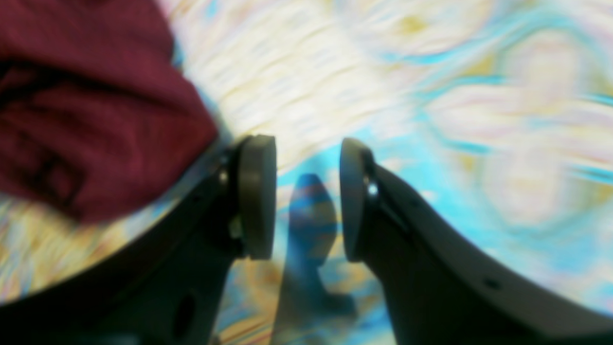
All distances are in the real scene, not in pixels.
As the crow flies, pixel column 36, row 109 to pixel column 48, row 220 is 7.7 cm.
As the crow flies, pixel column 459, row 189 to pixel column 238, row 193 is 10.0 cm.
As the crow flies, pixel column 512, row 255 to pixel column 308, row 36 is 14.5 cm.
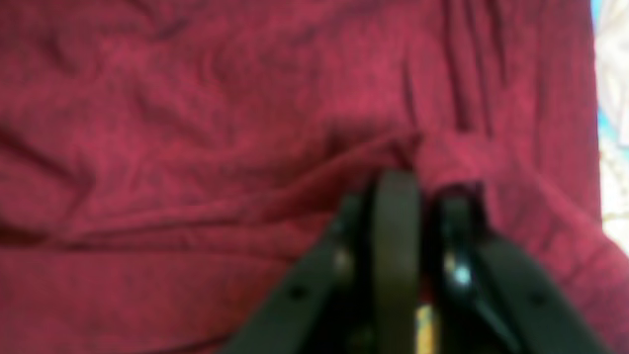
As the crow flies, pixel column 510, row 38 to pixel column 229, row 8 is 8.1 cm.
As the crow flies, pixel column 306, row 295 to pixel column 628, row 310 is 9.8 cm.
As the crow flies, pixel column 600, row 215 to pixel column 488, row 292 is 8.0 cm.
